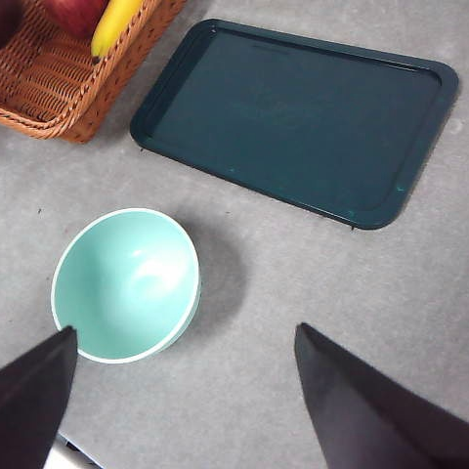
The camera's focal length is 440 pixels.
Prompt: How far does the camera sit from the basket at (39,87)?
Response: 51.5 cm

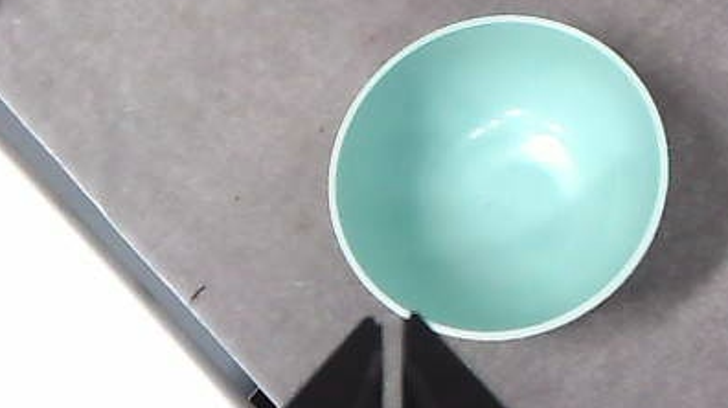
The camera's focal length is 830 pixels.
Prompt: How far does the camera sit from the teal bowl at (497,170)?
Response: 35.0 cm

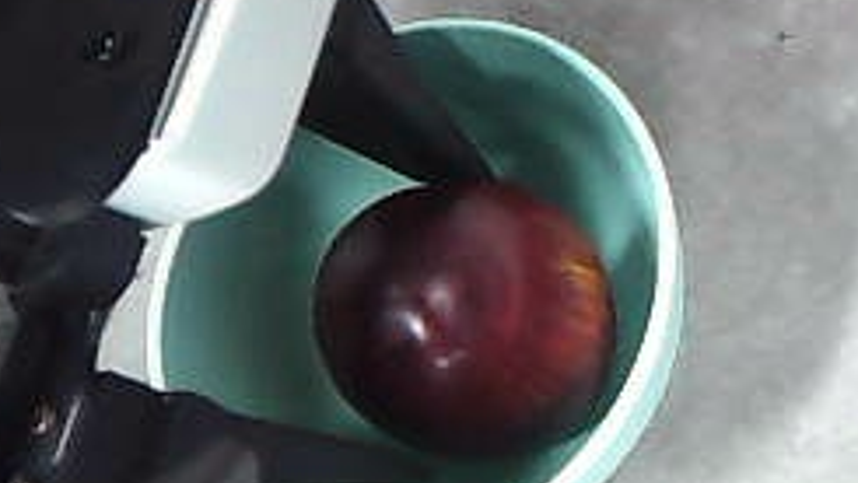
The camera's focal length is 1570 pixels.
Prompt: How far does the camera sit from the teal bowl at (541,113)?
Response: 37.6 cm

